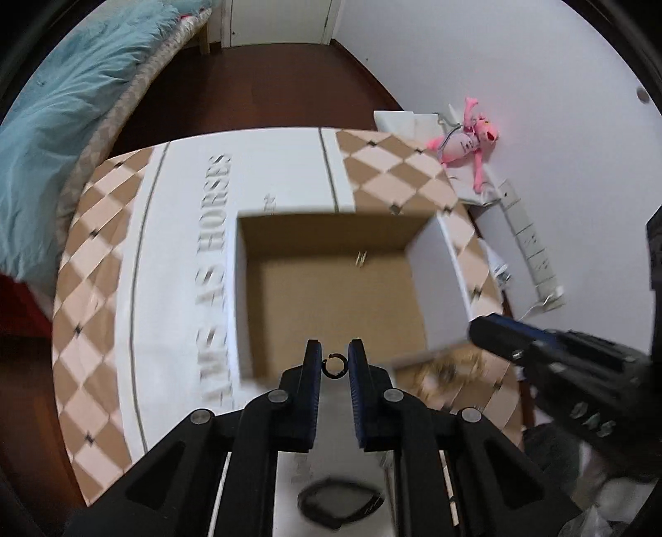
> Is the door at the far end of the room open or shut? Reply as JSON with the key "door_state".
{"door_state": "shut"}
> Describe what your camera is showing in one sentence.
My black gripper holds a small dark ring over a table with a diamond-patterned covering and an open cardboard box on it, with a bed to the left and a pink toy by the wall on the right.
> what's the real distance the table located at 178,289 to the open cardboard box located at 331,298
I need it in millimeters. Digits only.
149
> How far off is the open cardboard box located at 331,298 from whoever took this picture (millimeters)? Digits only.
238
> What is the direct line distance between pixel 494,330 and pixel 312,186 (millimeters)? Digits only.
243
